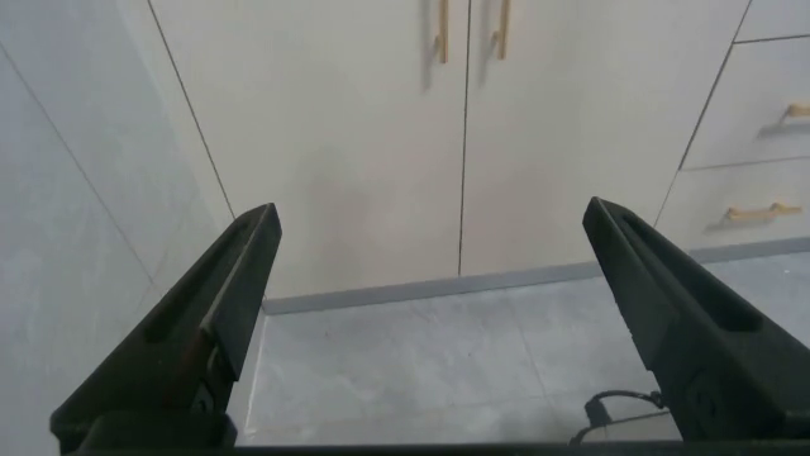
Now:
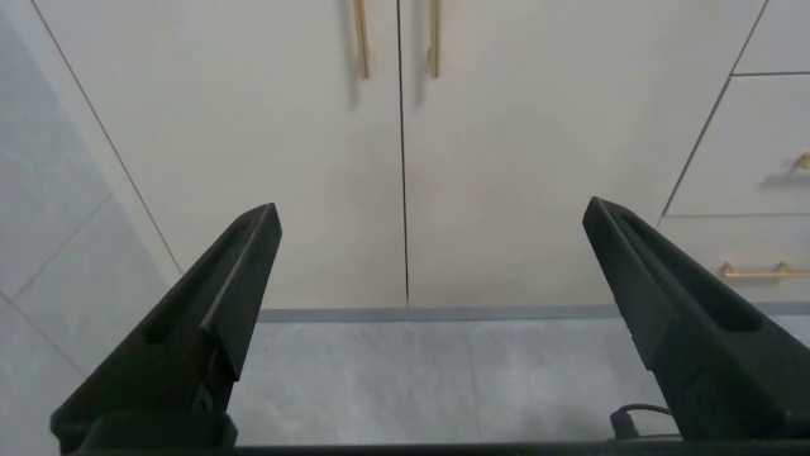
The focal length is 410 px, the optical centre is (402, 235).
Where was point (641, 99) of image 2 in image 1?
[663, 67]
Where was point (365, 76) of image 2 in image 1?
[442, 61]
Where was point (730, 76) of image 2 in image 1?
[733, 44]
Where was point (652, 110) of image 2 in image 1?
[672, 76]
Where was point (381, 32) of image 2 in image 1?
[455, 21]
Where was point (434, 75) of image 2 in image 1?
[500, 57]
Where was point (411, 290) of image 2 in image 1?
[463, 260]
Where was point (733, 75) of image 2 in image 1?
[735, 42]
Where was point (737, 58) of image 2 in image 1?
[737, 28]
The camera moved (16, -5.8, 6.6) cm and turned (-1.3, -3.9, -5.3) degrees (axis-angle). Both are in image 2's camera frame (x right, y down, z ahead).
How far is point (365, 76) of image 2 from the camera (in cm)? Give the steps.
Same point in image 1: (442, 61)
Lens distortion: small
Corrected for the turn = (442, 61) rotated by (1.3, 3.9, 5.3) degrees = (488, 54)
Parallax in x = 488 − 365 = 123 px
Pixels from centre = 488 − 402 = 86 px
Depth = (focal length × move right − pixels from centre × move ahead) ÷ parallax = (410 × 16 − 86 × 6.6) ÷ 123 = (6560 − 567.6) ÷ 123 = 5992.4 ÷ 123 = 48.7 cm
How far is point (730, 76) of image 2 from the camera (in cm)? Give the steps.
Same point in image 1: (733, 44)
Lens distortion: too large to triangulate
Depth ≈ 50.2 cm
